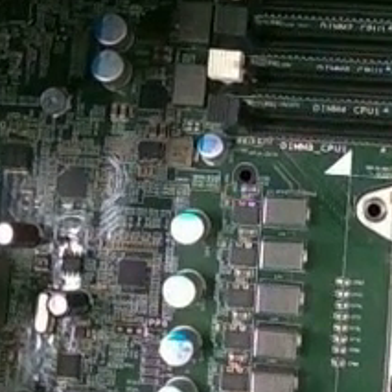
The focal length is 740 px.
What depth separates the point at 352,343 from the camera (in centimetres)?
17.4

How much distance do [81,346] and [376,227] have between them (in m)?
0.08

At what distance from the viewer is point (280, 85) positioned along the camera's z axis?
177mm

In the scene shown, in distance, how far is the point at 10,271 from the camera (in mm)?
191

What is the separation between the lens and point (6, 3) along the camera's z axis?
7.65 inches

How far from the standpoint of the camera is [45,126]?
0.19 meters

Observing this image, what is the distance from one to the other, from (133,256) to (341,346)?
0.06 metres

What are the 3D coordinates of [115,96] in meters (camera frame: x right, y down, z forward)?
(-0.020, -0.025, 0.188)

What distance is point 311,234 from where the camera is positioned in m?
0.18

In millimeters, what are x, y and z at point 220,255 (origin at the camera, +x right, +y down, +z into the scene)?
(6, 14, 181)

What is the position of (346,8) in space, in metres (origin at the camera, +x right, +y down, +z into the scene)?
(0.037, -0.046, 0.176)

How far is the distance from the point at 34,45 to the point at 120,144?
3.4 centimetres

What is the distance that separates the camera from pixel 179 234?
0.575 feet

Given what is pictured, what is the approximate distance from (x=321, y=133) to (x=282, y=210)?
0.02 metres

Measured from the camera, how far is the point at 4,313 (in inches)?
7.46

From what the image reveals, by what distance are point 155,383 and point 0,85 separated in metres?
0.09

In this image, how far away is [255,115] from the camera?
17.8 cm

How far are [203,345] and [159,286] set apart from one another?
18 millimetres
